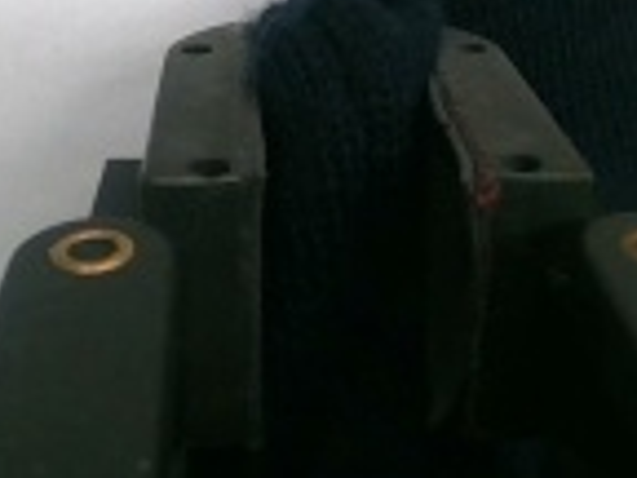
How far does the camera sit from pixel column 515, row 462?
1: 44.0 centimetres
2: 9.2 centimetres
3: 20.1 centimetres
2: 9.2 centimetres
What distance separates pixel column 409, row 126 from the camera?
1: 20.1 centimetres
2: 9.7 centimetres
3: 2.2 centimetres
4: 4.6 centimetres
2: 9.7 centimetres
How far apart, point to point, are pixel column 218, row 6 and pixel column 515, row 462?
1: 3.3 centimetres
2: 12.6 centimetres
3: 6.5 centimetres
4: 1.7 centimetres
3: 6.5 centimetres
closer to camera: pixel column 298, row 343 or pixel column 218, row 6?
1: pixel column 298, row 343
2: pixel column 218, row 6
1: pixel column 298, row 343
